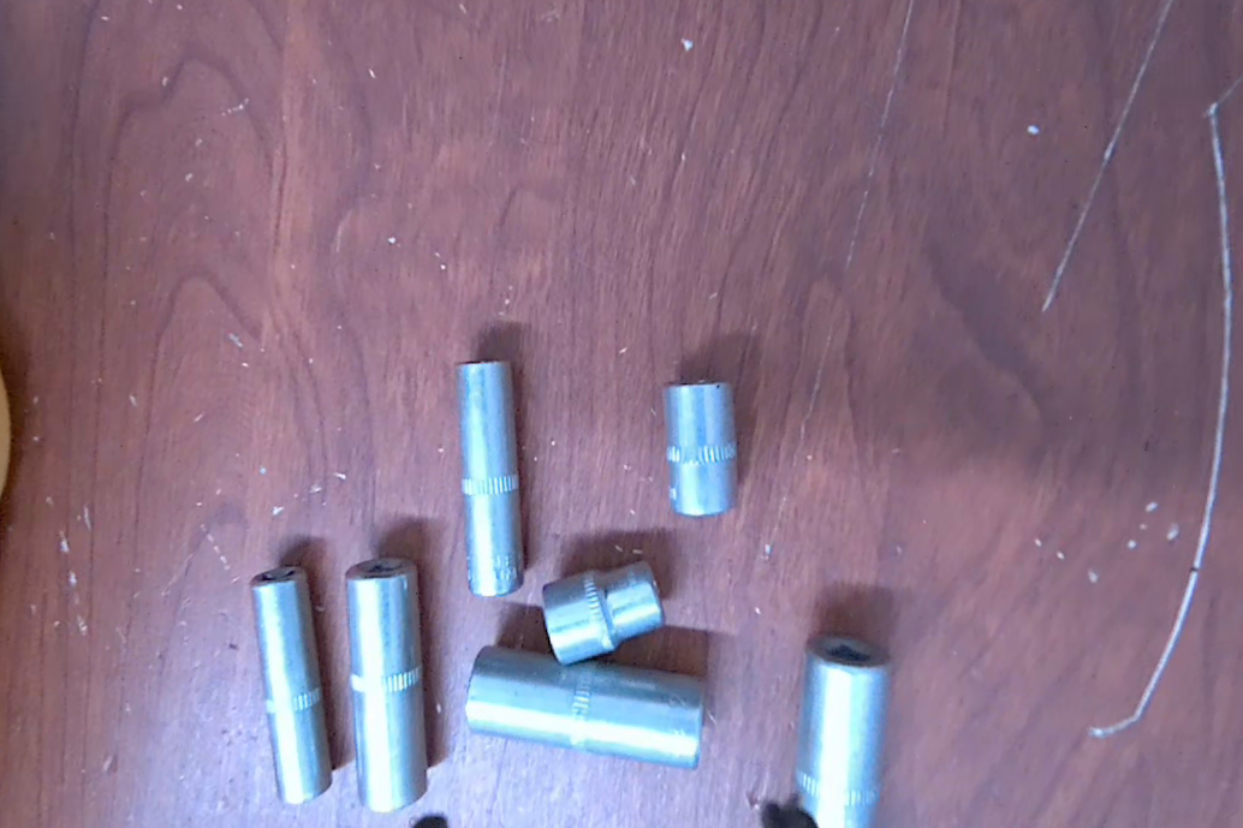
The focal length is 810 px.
Estimate how far from the lens the longer socket located at [606, 709] is. (Unit: inches) -> 6.2in.
What's the camera's distance to the short socket located at [599, 605] in inches? -> 6.2in.
